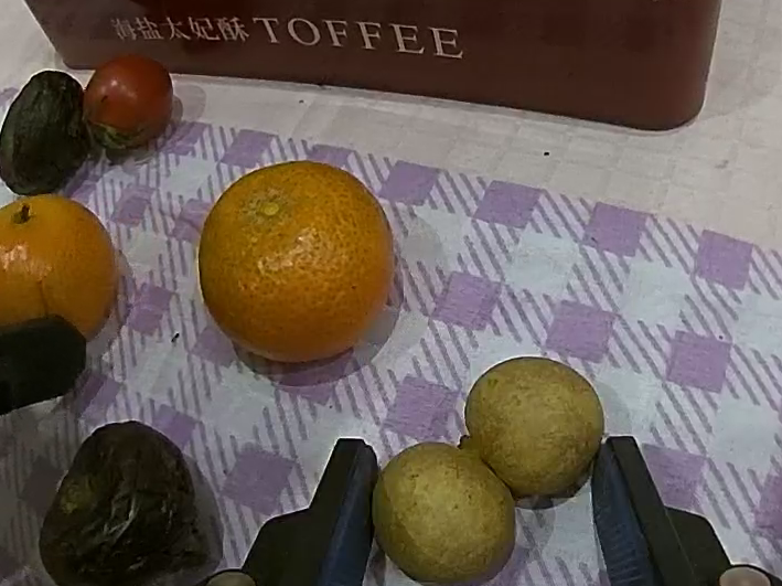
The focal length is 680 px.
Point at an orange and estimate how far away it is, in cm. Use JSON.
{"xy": [295, 244], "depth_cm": 12.5}
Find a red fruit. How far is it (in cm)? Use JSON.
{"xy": [129, 99], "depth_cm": 17.1}
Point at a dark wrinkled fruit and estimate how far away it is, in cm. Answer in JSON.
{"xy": [122, 518], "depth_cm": 10.5}
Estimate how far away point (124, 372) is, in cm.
14.9
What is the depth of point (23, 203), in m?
0.139
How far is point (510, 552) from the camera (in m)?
0.115
